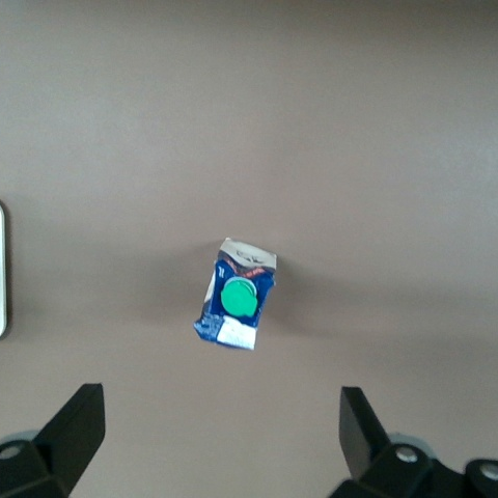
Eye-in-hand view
> Tell me how far into the scene the green cap sits, measured from the camera.
A. 55 cm B. 37 cm
B.
